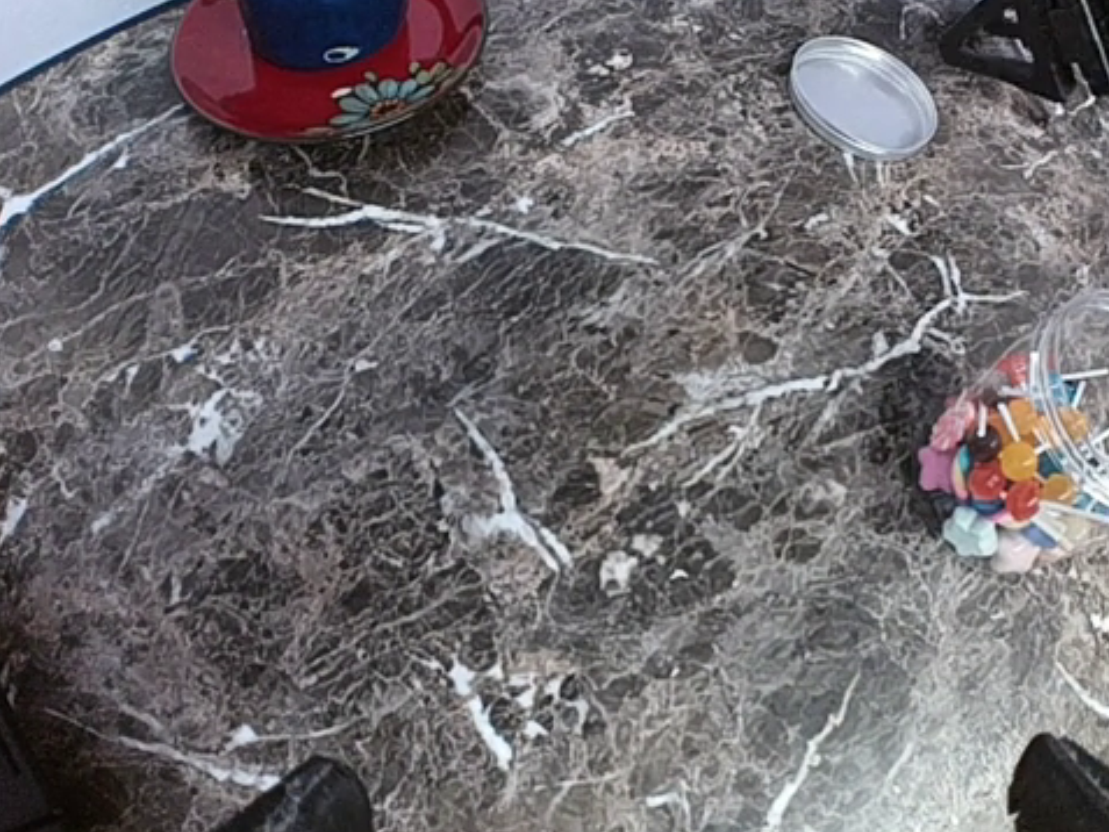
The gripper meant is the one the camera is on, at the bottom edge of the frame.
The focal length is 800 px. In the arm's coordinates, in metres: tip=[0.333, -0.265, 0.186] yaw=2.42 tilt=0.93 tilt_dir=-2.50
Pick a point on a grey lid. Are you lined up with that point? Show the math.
Grey lid: at (863, 101)
Where the gripper would land if it went straight down: (557, 782)
Offset right in the picture ≈ 0.149 m
Offset up in the picture ≈ 0.336 m
Picture right, in the arm's axes = (cos(yaw), sin(yaw)) = (cos(2.42), sin(2.42)) = (-0.751, 0.661)
Picture up, in the arm's axes = (-sin(yaw), cos(yaw)) = (-0.661, -0.751)
Move = offset right × picture right + offset up × picture up = 0.149 × (-0.751, 0.661) + 0.336 × (-0.661, -0.751) = (-0.334, -0.154) m
Target = tip + move = (0.333, -0.265) + (-0.334, -0.154) = (-0.001, -0.419) m
Distance to move = √((-0.334)² + (-0.154)²) = 0.368 m
Lined up (within 0.02 m)? 0.368 ≥ 0.02, so no
